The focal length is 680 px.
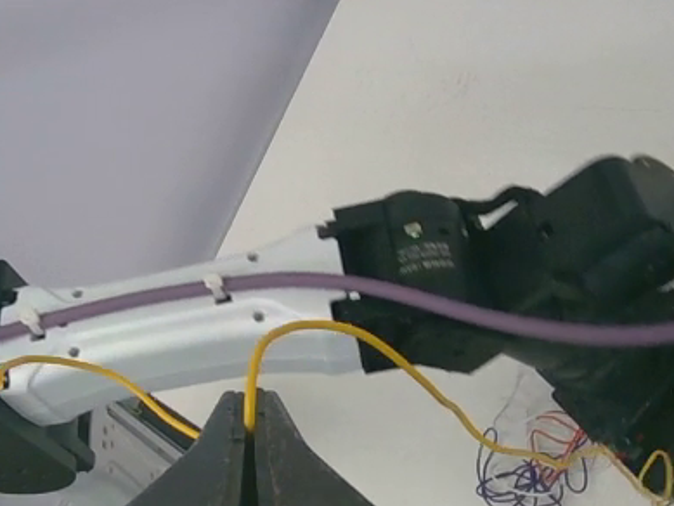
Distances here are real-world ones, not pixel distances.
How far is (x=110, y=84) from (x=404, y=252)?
63.0 centimetres

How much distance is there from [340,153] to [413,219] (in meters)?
0.512

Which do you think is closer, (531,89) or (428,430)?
(428,430)

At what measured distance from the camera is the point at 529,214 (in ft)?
1.131

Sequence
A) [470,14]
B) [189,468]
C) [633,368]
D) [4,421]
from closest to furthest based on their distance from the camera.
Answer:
[189,468], [4,421], [633,368], [470,14]

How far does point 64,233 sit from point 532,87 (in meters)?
0.563

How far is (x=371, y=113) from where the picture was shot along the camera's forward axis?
841 millimetres

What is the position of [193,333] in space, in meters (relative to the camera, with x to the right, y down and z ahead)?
(-0.069, 0.039, 0.318)

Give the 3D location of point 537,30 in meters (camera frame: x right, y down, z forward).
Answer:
(0.202, -0.224, 0.741)

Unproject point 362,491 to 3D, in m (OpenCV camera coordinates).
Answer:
(0.025, 0.223, 0.622)

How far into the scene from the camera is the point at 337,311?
316mm

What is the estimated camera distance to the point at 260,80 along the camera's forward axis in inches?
39.50

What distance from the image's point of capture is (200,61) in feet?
3.037

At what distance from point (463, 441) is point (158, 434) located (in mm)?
421

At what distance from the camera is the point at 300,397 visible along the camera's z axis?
715mm

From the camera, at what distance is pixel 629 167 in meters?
0.318

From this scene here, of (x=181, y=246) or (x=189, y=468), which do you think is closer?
(x=189, y=468)

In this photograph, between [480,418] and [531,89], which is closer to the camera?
[480,418]

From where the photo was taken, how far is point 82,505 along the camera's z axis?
842mm

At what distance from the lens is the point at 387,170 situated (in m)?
0.784

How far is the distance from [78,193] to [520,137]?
52.1cm

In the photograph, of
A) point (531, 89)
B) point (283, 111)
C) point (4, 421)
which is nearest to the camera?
point (4, 421)

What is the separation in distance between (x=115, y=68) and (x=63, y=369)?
2.006 ft
